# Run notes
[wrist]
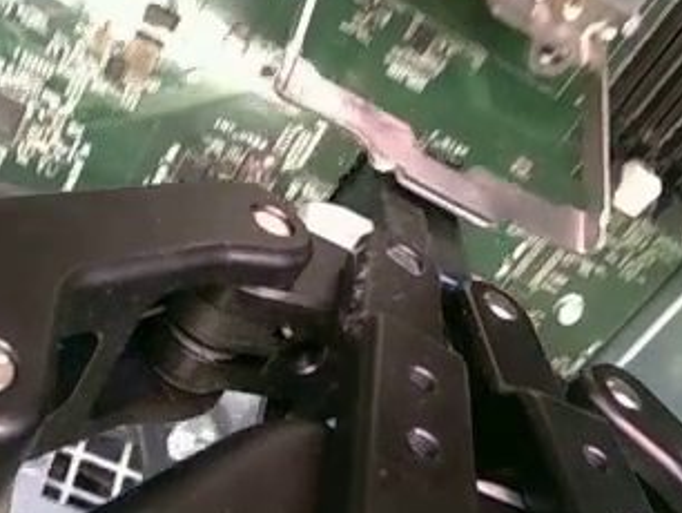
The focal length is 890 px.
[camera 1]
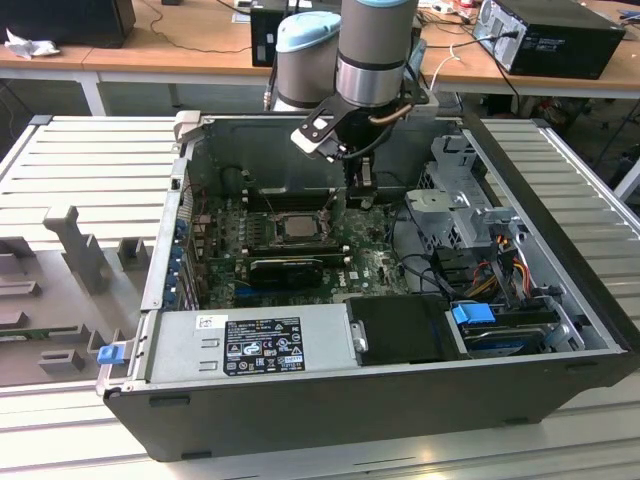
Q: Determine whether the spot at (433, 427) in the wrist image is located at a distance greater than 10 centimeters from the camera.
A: No.
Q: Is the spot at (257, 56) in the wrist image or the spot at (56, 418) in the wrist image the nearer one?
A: The spot at (56, 418) in the wrist image.
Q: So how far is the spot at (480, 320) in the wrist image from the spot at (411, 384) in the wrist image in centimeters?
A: Approximately 3.4 centimeters.
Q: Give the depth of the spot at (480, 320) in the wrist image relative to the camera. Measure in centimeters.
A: Approximately 12.2 centimeters.
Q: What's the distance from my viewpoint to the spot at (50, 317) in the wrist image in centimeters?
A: Approximately 7.8 centimeters.
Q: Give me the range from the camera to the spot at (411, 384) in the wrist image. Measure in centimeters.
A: Approximately 9.0 centimeters.
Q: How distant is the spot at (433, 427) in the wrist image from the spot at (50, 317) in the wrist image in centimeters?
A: Approximately 3.7 centimeters.
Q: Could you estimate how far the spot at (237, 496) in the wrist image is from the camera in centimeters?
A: Approximately 7.4 centimeters.
